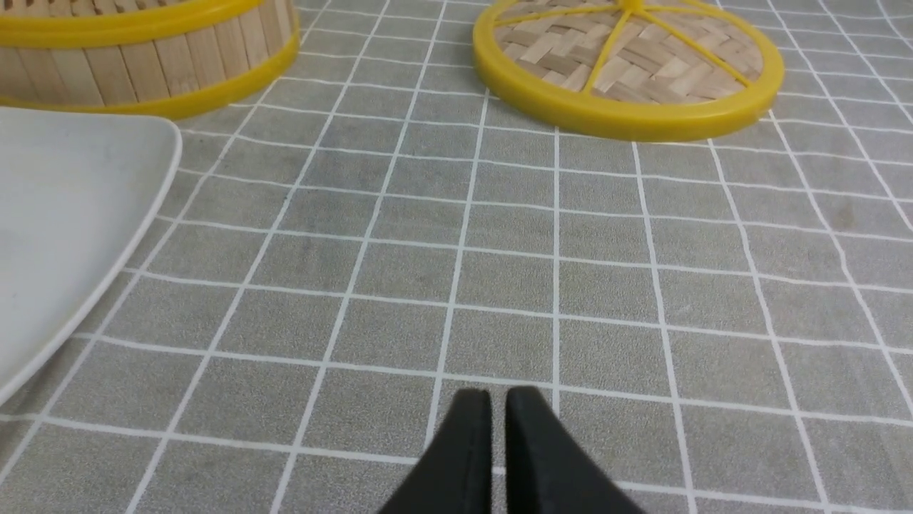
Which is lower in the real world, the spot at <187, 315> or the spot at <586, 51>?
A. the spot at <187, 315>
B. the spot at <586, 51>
A.

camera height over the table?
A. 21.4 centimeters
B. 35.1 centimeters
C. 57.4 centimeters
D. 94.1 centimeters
A.

